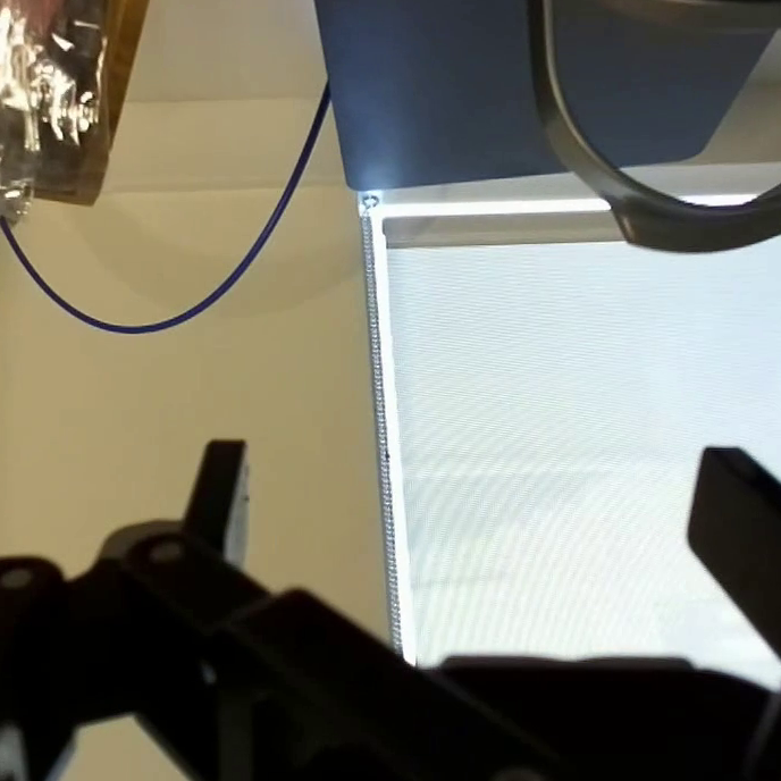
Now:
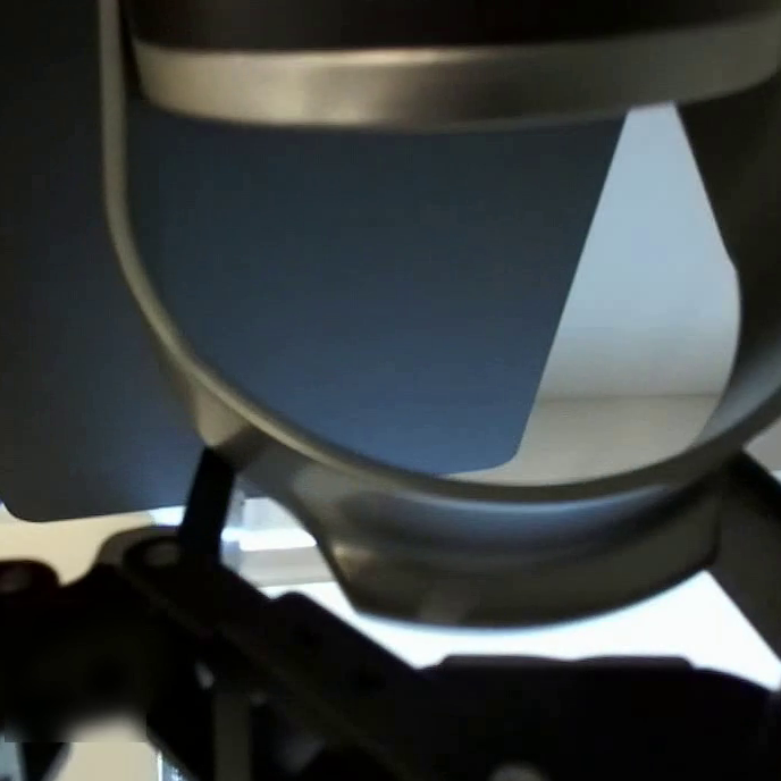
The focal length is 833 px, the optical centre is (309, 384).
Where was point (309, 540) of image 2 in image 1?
[483, 210]
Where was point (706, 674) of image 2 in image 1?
on the gripper
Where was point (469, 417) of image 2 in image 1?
[679, 125]
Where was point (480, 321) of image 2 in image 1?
[706, 61]
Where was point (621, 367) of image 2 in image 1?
out of view
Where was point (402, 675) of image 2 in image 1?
on the gripper
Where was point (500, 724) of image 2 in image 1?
on the gripper
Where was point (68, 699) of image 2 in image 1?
on the gripper
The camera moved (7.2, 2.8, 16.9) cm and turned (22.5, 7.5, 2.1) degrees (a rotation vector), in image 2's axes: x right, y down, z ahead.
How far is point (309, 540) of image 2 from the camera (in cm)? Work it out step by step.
Same point in image 1: (483, 210)
Lens distortion: small
Without the rotation = (483, 210) rotated by (-22.5, -7.5, -2.1) degrees = (369, 538)
Disparity in x = 369 - 309 = 60 px
Pixels from centre = 369 - 309 = 60 px
Depth = (focal length * move right - pixels from centre * move ahead) / disparity = (833 * 7.2 - 60 * 16.9) / 60 = (5997.6 - 1014) / 60 = 4983.6 / 60 = 83.1 cm
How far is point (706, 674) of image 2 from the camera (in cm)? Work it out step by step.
Same point in image 1: it moves with the camera, so can't triangulate
Depth by eye ≈ 9.5 cm
